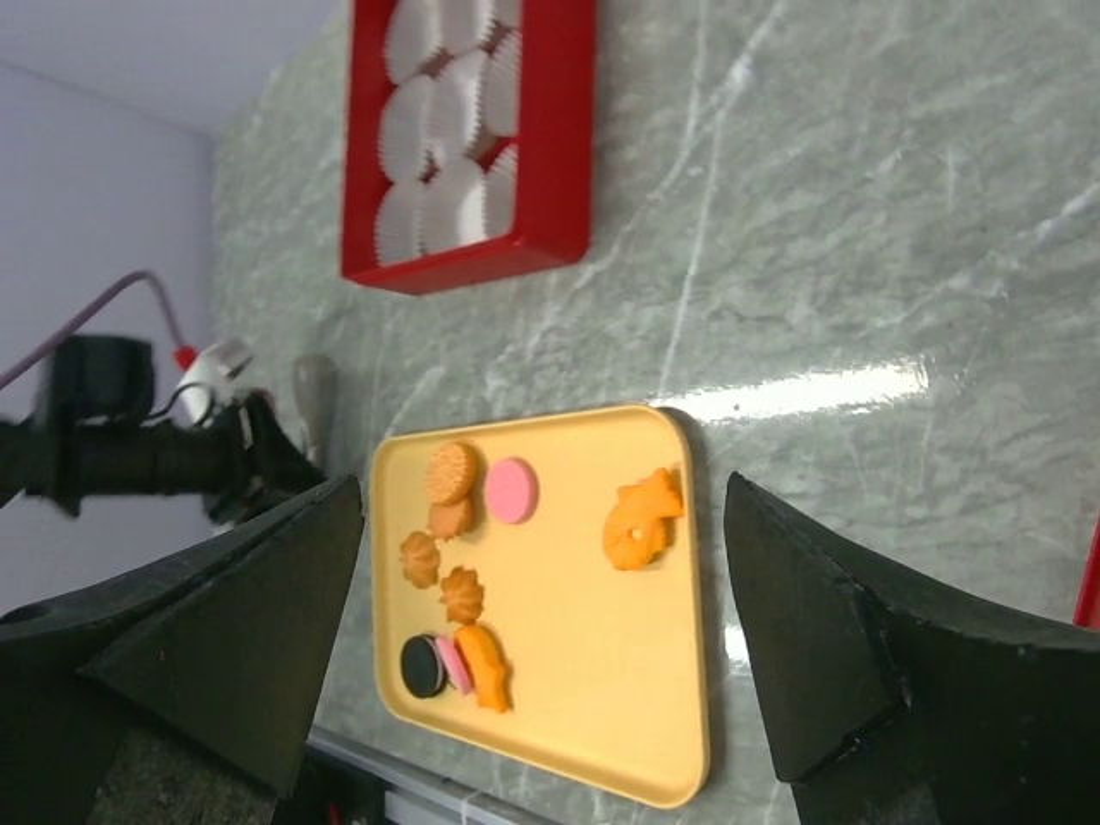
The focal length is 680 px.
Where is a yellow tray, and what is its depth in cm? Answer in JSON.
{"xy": [602, 686], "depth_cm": 40.6}
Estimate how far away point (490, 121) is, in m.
0.461
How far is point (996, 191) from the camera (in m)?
0.282
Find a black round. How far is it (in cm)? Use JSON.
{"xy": [421, 664], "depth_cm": 50.7}
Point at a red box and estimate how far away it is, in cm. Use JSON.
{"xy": [566, 138], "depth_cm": 41.4}
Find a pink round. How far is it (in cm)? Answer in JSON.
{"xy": [511, 492], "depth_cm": 45.8}
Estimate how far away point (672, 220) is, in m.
0.391
